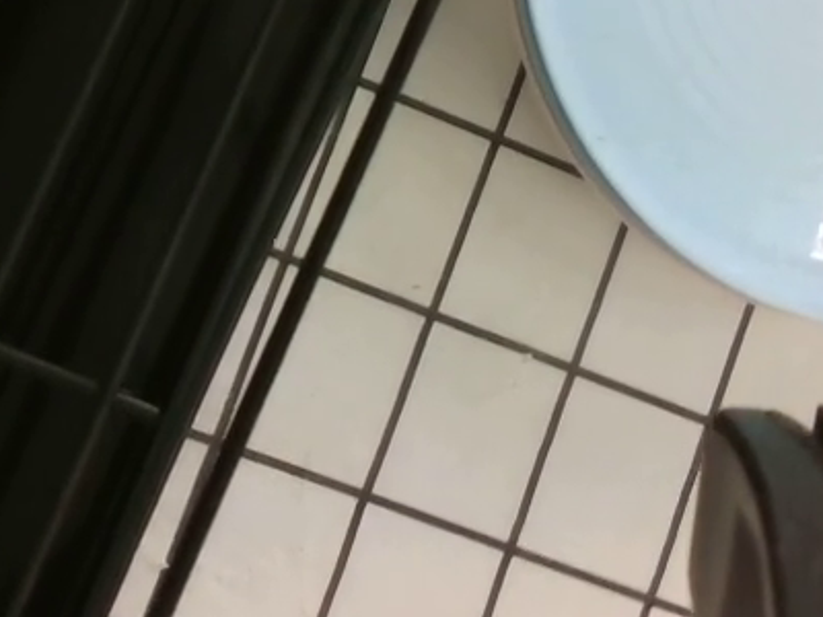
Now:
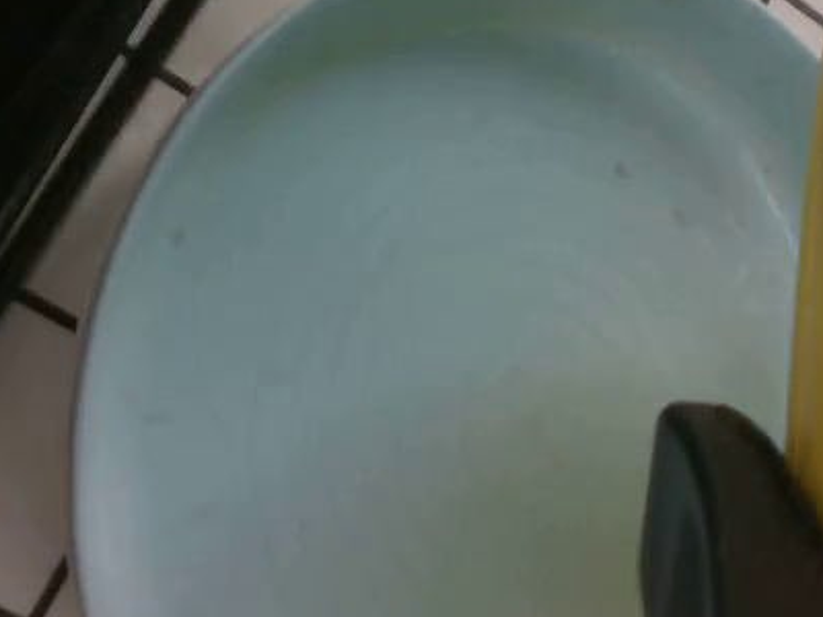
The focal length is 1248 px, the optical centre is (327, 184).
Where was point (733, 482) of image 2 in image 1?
on the gripper
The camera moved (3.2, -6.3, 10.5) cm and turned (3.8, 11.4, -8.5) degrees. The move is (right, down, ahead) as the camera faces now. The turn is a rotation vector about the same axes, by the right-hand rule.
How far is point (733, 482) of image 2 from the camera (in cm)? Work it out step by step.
Match in image 1: it moves with the camera, so can't triangulate
Depth ≈ 9.7 cm
